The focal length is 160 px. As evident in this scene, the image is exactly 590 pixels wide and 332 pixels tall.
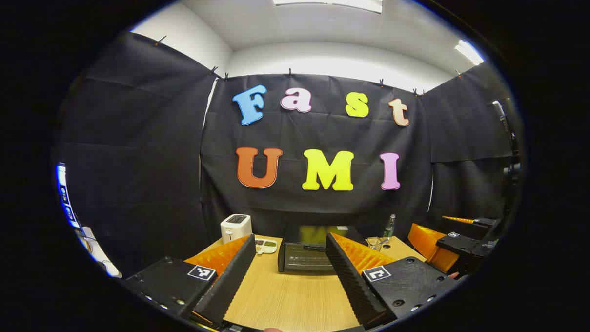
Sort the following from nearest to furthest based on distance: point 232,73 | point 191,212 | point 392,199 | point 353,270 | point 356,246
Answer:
point 353,270, point 356,246, point 191,212, point 392,199, point 232,73

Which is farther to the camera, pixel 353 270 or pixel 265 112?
pixel 265 112

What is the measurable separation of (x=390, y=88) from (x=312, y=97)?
0.748 m

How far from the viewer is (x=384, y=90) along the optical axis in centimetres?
102.5

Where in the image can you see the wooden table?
(291,302)

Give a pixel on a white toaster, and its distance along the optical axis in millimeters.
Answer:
[235, 227], 638 millimeters

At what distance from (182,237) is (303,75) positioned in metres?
1.589

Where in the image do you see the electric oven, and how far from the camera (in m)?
(309,250), 0.460 m

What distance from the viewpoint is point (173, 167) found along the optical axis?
72.5 centimetres

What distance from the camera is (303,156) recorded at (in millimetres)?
1000

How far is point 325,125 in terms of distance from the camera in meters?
1.017

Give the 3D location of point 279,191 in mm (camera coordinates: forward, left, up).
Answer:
(973, 99, -184)

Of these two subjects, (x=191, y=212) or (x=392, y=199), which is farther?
(x=392, y=199)

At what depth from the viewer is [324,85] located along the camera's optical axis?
1.038 metres

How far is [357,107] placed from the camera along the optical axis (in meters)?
1.014

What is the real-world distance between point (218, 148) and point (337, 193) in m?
0.857

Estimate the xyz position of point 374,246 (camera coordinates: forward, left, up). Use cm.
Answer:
(57.6, -37.5, -43.2)

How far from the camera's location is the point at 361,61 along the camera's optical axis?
3.483 ft

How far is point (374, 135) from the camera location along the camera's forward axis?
0.982 m

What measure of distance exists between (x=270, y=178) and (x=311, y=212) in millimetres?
359
